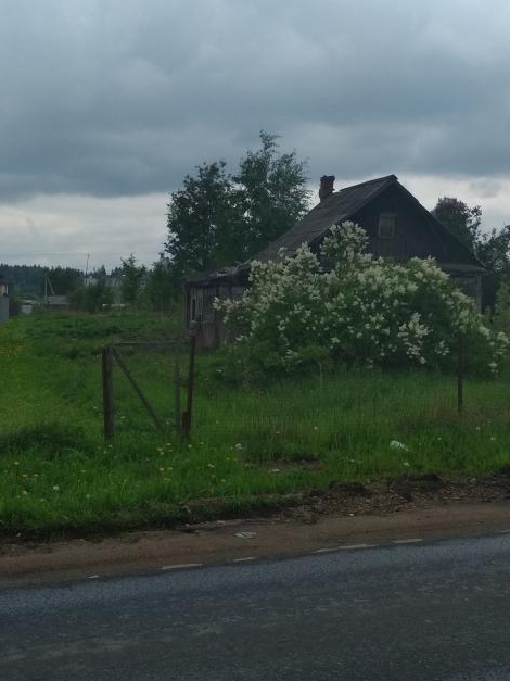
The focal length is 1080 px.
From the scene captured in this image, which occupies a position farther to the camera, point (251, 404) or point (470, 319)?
point (470, 319)

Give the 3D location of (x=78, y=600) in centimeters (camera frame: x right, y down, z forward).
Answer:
(-120, 178, 746)

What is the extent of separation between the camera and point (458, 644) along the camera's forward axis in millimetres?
6138

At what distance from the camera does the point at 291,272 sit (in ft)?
95.7

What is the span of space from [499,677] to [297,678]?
1051 mm

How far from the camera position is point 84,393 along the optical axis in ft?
65.0

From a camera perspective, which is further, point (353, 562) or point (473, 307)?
point (473, 307)

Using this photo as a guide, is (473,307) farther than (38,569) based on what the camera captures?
Yes

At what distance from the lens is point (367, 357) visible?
75.9ft

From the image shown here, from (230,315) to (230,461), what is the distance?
15.9 meters

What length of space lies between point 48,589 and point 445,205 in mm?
63876

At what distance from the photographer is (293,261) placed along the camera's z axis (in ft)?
93.8

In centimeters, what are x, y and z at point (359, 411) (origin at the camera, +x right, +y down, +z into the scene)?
(154, 104, 1586)

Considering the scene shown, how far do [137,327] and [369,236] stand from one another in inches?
402

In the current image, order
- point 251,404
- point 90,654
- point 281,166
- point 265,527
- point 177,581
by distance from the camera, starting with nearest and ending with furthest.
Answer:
point 90,654 < point 177,581 < point 265,527 < point 251,404 < point 281,166

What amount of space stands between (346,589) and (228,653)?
1.63m

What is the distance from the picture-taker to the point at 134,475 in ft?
37.8

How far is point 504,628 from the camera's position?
6445mm

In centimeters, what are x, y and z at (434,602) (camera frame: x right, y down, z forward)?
(119, 173, 708)

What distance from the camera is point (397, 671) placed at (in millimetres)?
5690

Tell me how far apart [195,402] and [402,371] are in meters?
6.35

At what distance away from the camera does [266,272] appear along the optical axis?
28.1 m

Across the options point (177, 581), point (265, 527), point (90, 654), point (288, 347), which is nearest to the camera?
point (90, 654)
